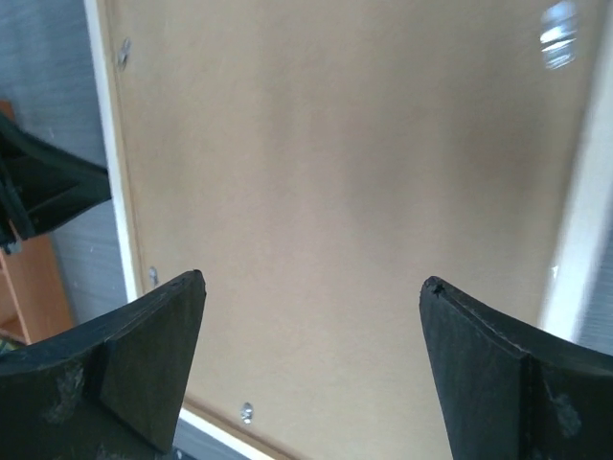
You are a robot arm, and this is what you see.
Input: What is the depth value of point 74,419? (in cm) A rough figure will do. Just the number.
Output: 7
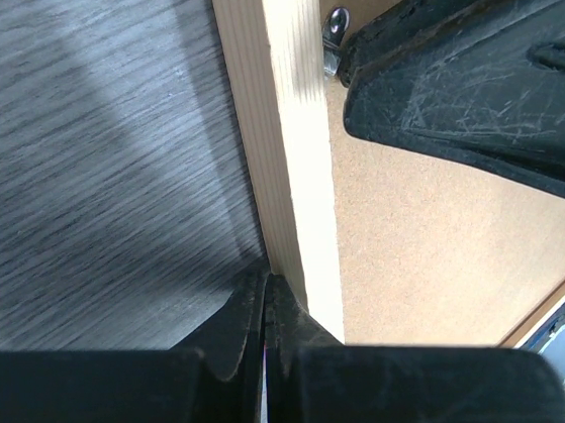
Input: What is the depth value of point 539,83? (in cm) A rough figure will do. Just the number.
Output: 8
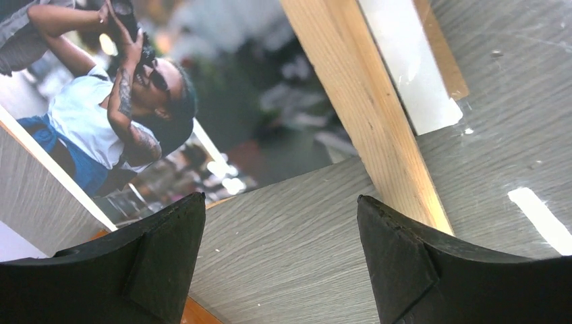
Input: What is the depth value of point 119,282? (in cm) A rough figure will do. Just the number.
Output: 7
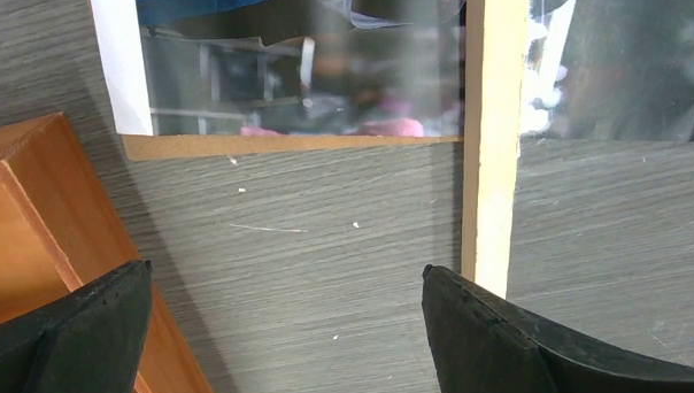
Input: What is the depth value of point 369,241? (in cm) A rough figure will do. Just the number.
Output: 24
